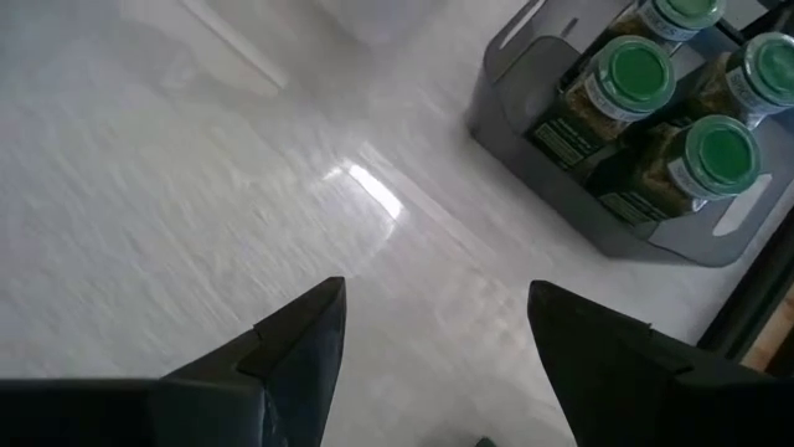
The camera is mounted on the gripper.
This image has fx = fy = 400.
1. If the robot picked up the small dark green-labelled container at 654,184 and carried it over to the grey jar tray at 527,60, would it move up or down in the image?
Up.
2. Would you say my fingertips are to the right of the grey jar tray at 527,60? Answer yes or no.
No.
3. The grey jar tray at 527,60 is fixed in place; which horizontal direction should the small dark green-labelled container at 654,184 be shifted to reach it?
Left.
